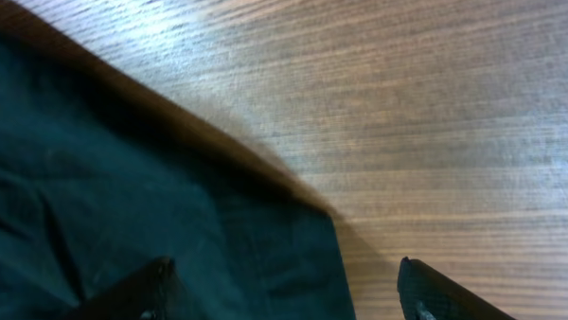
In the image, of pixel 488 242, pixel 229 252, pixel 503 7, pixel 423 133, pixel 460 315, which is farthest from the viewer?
pixel 229 252

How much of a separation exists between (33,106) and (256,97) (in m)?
0.136

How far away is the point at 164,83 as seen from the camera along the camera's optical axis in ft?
0.534

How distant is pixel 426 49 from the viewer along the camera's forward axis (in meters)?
0.125

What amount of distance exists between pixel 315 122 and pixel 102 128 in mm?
123

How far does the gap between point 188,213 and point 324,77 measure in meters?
0.117

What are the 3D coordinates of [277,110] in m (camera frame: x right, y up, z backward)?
(-0.003, 0.025, -0.155)

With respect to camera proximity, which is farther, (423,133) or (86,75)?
(86,75)

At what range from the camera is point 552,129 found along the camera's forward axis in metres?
0.129

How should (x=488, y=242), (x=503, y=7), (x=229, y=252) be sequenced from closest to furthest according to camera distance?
(x=503, y=7)
(x=488, y=242)
(x=229, y=252)

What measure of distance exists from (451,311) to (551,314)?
17.4 cm

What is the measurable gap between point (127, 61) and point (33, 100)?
0.068 metres

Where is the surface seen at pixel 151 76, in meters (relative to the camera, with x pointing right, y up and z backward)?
(-0.070, 0.044, -0.162)

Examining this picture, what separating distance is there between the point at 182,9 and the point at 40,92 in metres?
0.103

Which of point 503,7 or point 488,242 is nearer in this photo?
point 503,7

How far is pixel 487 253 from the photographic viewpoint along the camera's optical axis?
167mm

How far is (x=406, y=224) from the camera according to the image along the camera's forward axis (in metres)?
0.171

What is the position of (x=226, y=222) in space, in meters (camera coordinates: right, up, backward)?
(-0.035, -0.038, -0.188)

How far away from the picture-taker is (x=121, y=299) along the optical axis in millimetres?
67

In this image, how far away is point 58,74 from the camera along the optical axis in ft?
0.566

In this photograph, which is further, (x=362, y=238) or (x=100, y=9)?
(x=362, y=238)

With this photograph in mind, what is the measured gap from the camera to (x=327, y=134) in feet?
0.509

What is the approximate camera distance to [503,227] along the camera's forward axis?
0.516 ft
